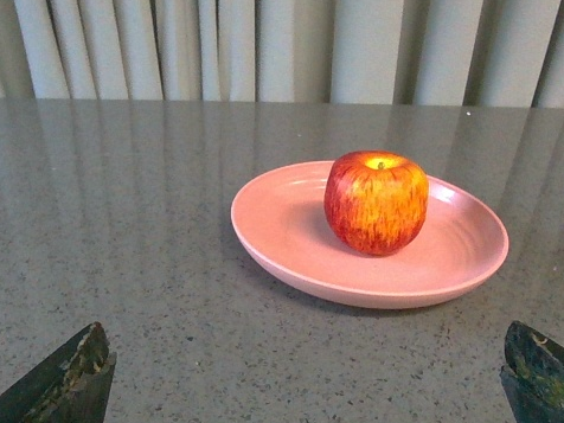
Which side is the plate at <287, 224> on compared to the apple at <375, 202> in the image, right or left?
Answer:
left
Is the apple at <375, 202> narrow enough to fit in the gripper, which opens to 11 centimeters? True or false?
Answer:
true
